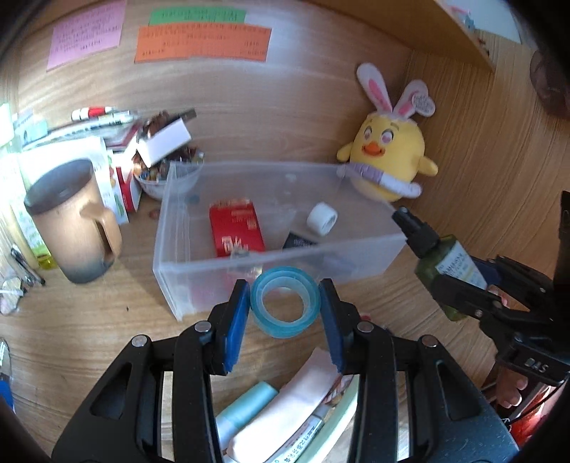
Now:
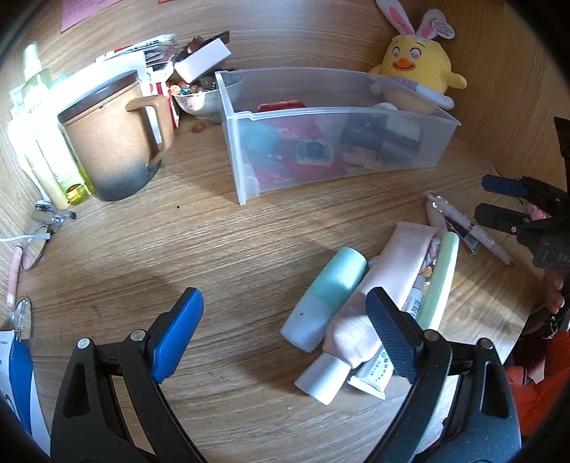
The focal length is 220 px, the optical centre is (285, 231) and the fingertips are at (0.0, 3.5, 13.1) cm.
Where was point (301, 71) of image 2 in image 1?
[257, 167]
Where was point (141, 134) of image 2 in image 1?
[94, 236]
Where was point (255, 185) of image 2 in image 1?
[189, 307]
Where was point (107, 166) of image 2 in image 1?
[67, 258]
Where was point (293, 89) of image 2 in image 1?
[249, 183]
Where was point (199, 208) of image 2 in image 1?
[144, 315]
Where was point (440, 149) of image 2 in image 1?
[386, 262]
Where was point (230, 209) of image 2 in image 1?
[168, 323]
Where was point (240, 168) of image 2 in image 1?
[172, 299]
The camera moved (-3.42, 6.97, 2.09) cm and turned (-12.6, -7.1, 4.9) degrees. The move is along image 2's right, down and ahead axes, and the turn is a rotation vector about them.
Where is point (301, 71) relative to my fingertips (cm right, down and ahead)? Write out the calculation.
Match in image 1: (257, 167)
Lens distortion: too large to triangulate
Depth ≈ 22.9 cm
Right of the camera ≈ 2.1 cm
Down from the camera ≈ -20.8 cm
Offset = (right, down, depth) - fingertips = (2.1, -20.8, 22.9) - (0.0, 3.5, 13.1) = (2.1, -24.3, 9.8) cm
Is that point where the fingertips would close? no
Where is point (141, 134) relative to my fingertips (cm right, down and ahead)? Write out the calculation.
Match in image 1: (94, 236)
Lens distortion: too large to triangulate
Depth ≈ 15.4 cm
Right of the camera ≈ -13.1 cm
Down from the camera ≈ -8.9 cm
Offset = (right, down, depth) - fingertips = (-13.1, -8.9, 15.4) - (0.0, 3.5, 13.1) = (-13.1, -12.4, 2.3) cm
Is that point where the fingertips would close? no
